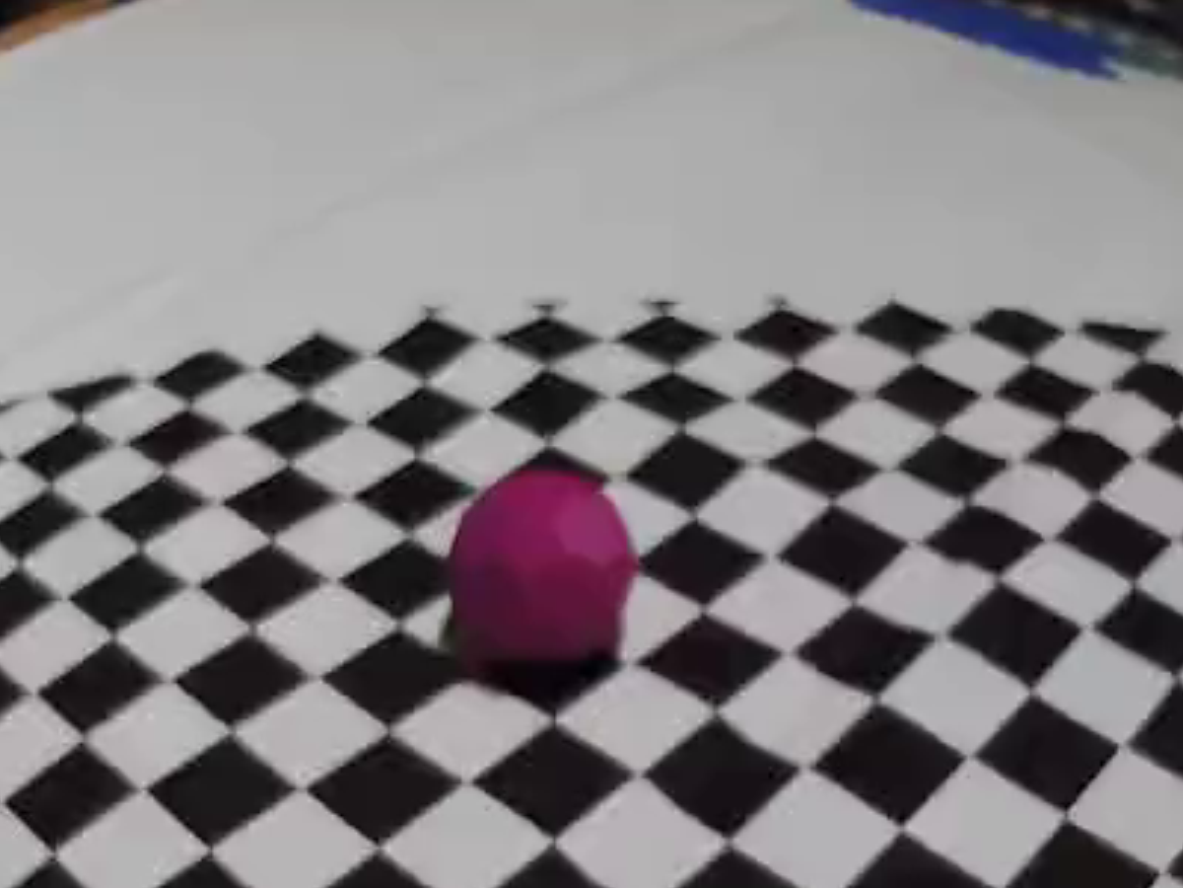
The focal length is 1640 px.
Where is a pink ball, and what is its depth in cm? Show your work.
Pixel: (539, 549)
Edge pixels: (542, 472), (542, 661)
Apparent size = 661 - 472 = 189 px
Actual size: about 3.3 cm
Distance = focal length * actual size / apparent size = 1640 * 3.3 / 189 = 28.6 cm
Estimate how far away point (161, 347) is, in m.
0.391
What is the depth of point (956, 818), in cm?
26.3
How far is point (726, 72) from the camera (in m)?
0.507
